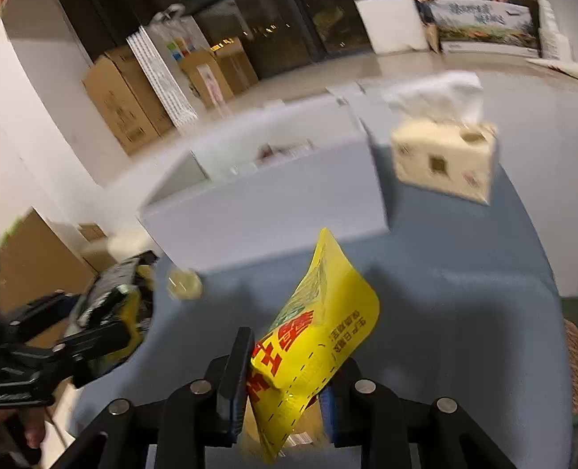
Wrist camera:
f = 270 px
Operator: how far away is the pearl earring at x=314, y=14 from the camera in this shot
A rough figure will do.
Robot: This photo doesn't show any pearl earring.
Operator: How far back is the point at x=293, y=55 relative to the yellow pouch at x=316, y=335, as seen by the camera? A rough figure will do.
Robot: 0.78 meters.
